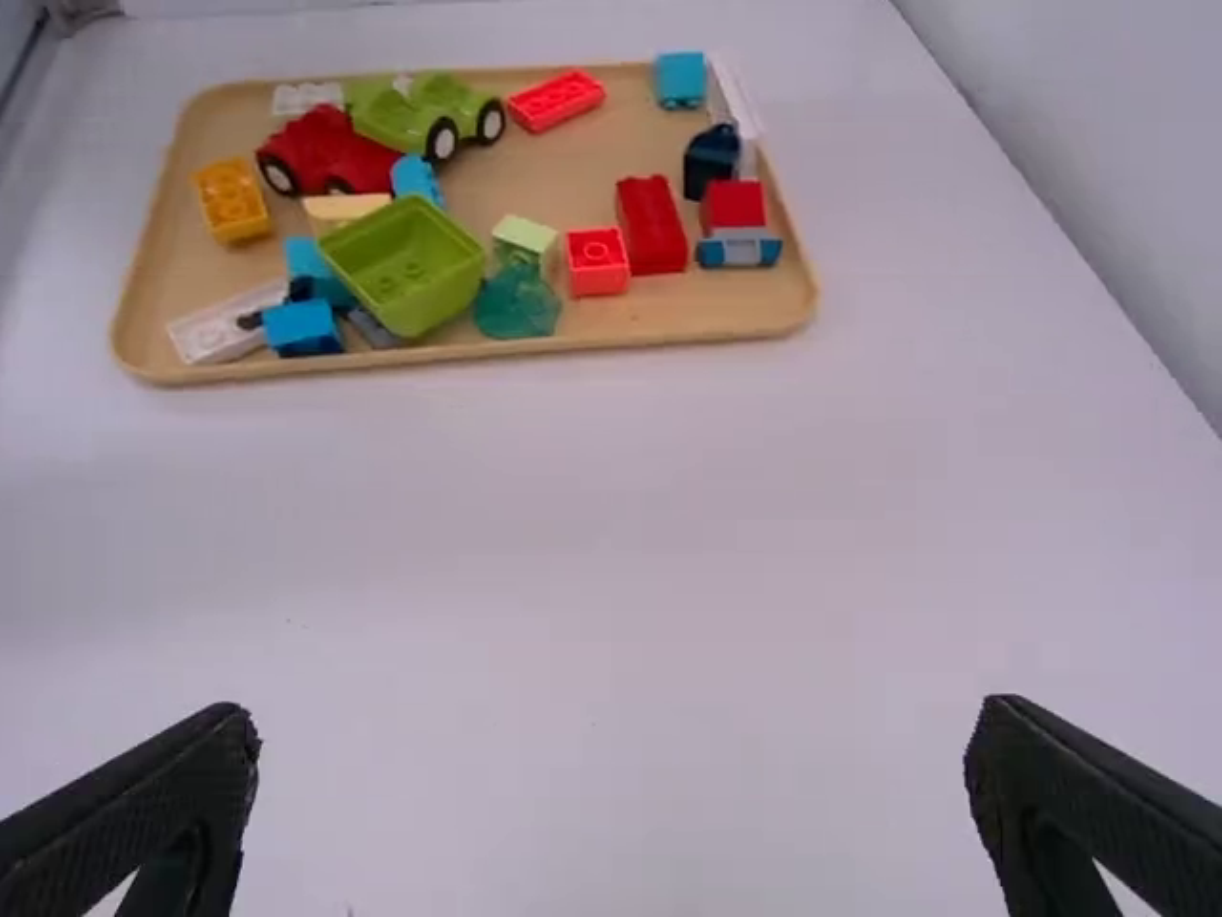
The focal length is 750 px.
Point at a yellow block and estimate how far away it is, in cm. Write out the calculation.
Position in the image: (231, 199)
Edges: (204, 211), (260, 192)
Size in pixels = sqrt((260 - 204)**2 + (211 - 192)**2) = 59 px
Physical size ~ 3.3 cm
Distance = focal length * physical size / size in pixels = 750 * 3.3 / 59 = 41.9 cm
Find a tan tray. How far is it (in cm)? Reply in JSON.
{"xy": [554, 176], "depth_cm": 48.1}
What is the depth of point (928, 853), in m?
0.27
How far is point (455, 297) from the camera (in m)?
0.38
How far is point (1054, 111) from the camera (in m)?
0.51
